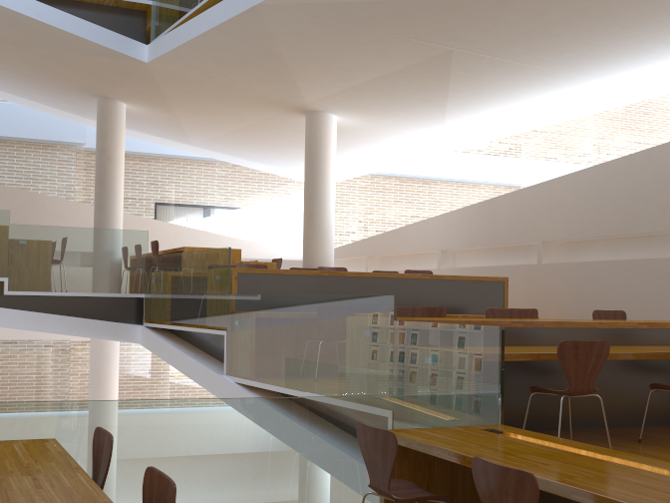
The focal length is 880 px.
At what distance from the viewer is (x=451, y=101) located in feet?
34.9

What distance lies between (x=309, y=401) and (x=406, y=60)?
218 inches

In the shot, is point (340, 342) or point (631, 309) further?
point (631, 309)

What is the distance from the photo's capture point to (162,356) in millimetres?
9835

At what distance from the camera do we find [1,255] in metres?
9.91

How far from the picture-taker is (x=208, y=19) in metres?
8.97

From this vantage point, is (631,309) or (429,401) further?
(631,309)

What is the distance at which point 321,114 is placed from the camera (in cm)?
1199

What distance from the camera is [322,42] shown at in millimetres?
8905

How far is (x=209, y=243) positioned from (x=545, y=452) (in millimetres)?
12074

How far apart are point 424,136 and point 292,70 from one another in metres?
3.13

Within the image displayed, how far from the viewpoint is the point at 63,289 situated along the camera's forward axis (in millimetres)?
10189

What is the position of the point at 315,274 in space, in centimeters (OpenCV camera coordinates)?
(-19, 23, 878)

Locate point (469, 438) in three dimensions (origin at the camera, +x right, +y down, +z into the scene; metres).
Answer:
(0.66, 0.92, 4.37)

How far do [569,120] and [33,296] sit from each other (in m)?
6.58

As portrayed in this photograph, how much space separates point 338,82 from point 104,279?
362cm

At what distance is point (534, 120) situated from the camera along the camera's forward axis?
1088 centimetres

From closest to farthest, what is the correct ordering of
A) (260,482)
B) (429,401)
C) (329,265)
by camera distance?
(260,482), (429,401), (329,265)

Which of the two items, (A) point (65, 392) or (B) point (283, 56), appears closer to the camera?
(B) point (283, 56)

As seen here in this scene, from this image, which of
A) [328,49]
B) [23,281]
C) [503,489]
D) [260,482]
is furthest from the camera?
[23,281]

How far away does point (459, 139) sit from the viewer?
1237 centimetres

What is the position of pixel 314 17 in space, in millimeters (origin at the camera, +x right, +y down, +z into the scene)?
(-190, -2146, 8166)

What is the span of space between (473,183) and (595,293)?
9.60 ft
